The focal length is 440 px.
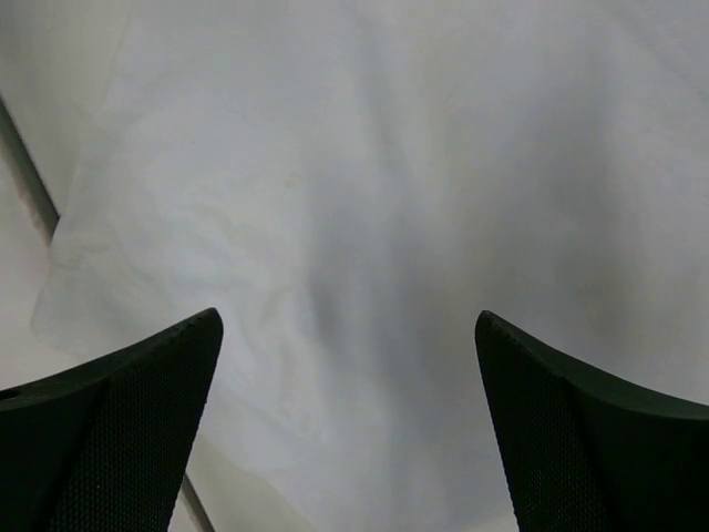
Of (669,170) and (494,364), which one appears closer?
(494,364)

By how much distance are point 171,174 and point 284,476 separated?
22.0cm

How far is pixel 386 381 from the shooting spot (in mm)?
247

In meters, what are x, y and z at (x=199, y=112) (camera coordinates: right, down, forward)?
(-0.082, -0.075, 0.215)

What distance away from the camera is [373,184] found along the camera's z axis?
203mm

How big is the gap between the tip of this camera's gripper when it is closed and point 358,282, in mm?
78

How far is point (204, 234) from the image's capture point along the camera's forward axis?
0.245 metres

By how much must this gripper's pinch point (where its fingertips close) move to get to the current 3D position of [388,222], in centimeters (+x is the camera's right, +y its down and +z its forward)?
(1.7, -3.9, 5.9)

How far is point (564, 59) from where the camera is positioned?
16.2 centimetres

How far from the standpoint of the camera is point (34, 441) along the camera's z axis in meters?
0.065

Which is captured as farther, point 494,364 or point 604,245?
point 604,245

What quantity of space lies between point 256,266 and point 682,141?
0.203 m

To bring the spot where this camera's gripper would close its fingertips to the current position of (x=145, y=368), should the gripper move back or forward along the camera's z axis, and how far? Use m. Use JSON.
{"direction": "back", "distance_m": 0.052}

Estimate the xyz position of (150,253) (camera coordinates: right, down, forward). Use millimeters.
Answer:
(-130, -6, 263)

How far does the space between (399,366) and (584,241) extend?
11.4cm

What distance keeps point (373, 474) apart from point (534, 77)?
9.72 inches

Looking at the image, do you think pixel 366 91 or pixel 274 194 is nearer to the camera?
pixel 366 91

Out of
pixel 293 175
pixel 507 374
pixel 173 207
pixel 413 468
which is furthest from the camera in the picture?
pixel 413 468

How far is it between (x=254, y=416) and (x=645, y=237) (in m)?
0.251

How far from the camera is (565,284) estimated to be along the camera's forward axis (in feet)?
0.638

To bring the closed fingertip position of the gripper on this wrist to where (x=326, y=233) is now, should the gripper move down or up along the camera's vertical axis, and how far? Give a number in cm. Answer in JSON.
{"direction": "up", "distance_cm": 3.4}

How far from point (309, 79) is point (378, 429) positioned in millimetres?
199

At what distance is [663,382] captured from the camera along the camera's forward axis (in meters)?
0.200

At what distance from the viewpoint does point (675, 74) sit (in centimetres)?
15.4

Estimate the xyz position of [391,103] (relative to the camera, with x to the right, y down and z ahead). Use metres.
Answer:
(0.012, -0.068, 0.186)

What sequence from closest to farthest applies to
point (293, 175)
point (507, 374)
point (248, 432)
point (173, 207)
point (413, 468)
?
point (507, 374) < point (293, 175) < point (173, 207) < point (413, 468) < point (248, 432)

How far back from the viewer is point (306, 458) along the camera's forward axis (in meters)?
0.296
